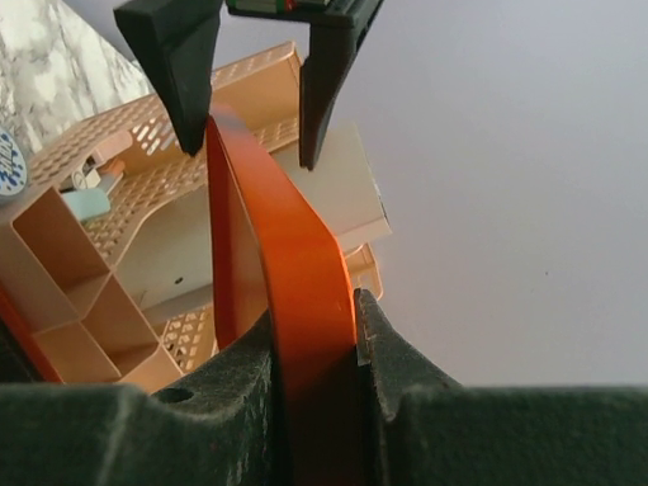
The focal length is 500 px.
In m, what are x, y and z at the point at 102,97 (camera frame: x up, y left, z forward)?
(0.196, 0.298, 0.677)

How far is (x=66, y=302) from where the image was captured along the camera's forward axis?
351 mm

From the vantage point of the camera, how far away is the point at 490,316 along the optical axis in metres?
0.683

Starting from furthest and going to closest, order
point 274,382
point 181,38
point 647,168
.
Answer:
1. point 647,168
2. point 181,38
3. point 274,382

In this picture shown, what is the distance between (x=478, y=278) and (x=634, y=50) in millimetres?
413

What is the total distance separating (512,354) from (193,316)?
42.6 cm

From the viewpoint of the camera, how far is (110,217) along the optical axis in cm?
52.3

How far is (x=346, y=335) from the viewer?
0.101 metres

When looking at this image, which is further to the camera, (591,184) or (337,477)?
(591,184)

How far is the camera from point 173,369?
0.465 m

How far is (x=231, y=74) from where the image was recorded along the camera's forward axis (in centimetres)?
52.1

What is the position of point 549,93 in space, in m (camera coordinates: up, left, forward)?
(0.223, -0.336, 0.715)

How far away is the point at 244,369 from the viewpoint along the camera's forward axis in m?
0.085

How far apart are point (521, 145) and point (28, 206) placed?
0.624 meters

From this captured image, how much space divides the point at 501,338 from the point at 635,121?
367mm

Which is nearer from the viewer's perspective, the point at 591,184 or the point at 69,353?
the point at 69,353

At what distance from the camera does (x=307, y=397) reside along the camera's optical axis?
0.097 metres

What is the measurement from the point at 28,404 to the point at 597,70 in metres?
0.838

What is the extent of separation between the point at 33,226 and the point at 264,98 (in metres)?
0.305

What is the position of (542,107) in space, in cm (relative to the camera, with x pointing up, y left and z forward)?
(20.1, -32.4, 71.4)

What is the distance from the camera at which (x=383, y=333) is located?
0.101 metres

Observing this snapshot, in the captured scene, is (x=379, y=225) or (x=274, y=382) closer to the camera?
(x=274, y=382)

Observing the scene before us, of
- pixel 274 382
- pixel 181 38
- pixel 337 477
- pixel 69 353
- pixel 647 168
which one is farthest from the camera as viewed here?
pixel 647 168
